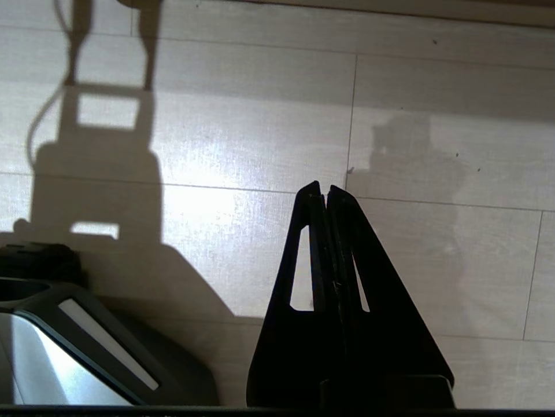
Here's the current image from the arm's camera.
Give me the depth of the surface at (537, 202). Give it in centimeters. 51.3 cm
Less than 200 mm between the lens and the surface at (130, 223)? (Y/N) N
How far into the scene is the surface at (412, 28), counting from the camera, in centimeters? 49.1 cm
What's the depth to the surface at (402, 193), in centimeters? 51.8 cm
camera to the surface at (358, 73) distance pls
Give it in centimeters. 50.2 cm
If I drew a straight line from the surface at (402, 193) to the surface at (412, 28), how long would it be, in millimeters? 222 mm
